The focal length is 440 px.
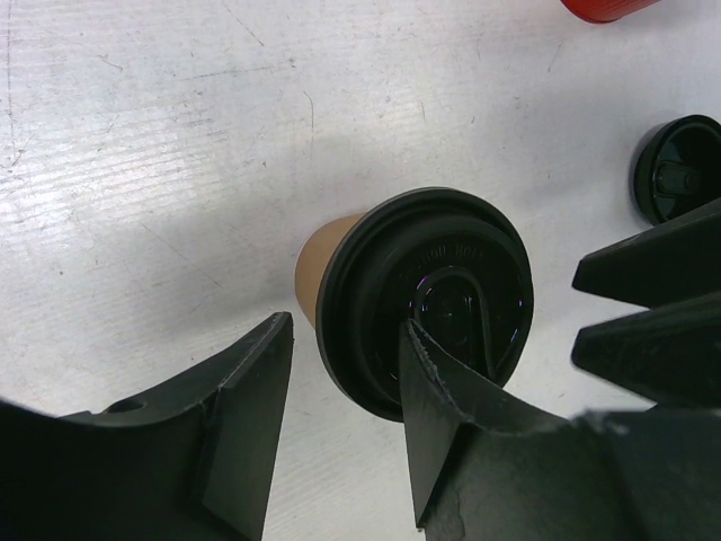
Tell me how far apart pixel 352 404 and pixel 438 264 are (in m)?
0.14

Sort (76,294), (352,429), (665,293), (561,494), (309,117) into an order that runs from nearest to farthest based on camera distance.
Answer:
(561,494), (665,293), (76,294), (309,117), (352,429)

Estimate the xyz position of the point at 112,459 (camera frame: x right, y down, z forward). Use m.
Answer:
(-0.027, 0.020, 0.047)

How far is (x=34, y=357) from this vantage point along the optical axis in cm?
19.8

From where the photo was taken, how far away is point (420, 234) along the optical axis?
0.15m

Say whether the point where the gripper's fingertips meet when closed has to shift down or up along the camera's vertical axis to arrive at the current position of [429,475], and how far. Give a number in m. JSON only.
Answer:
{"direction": "down", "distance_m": 0.020}

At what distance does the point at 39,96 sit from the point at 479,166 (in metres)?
0.23

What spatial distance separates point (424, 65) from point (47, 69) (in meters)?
0.19

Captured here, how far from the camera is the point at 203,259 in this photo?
22.1 centimetres

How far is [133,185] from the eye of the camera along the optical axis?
0.670ft

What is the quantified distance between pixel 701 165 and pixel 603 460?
16.19 inches

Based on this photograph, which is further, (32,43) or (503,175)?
(503,175)

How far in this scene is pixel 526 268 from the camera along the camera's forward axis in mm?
169

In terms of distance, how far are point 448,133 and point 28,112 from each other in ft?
0.69

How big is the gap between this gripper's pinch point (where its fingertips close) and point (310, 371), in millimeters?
111

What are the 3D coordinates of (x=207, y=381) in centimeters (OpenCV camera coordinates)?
(-3.0, 2.1, 8.8)

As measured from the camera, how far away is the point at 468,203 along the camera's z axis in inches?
6.44

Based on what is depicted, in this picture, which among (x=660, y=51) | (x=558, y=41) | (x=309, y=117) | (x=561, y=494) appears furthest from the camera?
(x=660, y=51)

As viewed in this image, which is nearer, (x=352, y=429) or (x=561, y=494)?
(x=561, y=494)

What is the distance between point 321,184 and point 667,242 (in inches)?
6.30

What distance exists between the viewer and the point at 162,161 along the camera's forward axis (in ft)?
0.68

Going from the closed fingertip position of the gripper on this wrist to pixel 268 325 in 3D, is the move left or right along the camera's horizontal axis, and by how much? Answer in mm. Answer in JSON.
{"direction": "left", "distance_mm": 22}

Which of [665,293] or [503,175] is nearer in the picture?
[665,293]

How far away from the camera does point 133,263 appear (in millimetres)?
209

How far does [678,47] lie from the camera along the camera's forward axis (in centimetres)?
33.6

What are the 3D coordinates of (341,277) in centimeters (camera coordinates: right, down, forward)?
(-0.5, 0.1, 15.0)

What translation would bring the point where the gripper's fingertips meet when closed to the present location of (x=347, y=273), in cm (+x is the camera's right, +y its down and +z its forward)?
(0.1, -1.8, 0.1)
